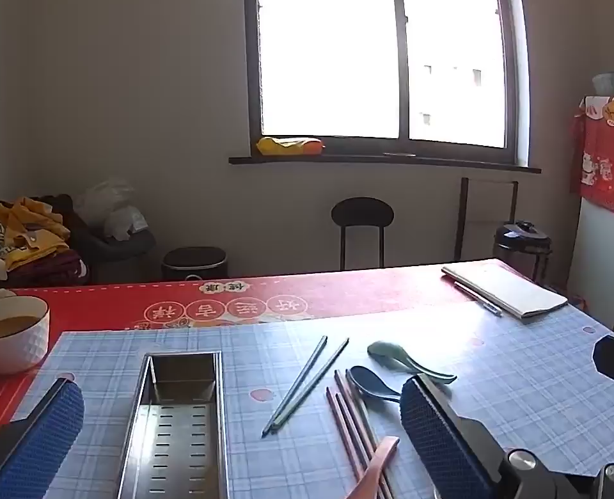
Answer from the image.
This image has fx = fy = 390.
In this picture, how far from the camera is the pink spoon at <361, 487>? ~12.1 inches.
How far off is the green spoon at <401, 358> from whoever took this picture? ~20.5 inches.
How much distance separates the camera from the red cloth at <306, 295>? ~29.3 inches.
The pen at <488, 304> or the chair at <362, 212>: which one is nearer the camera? The pen.
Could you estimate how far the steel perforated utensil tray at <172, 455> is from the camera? ~13.4 inches.
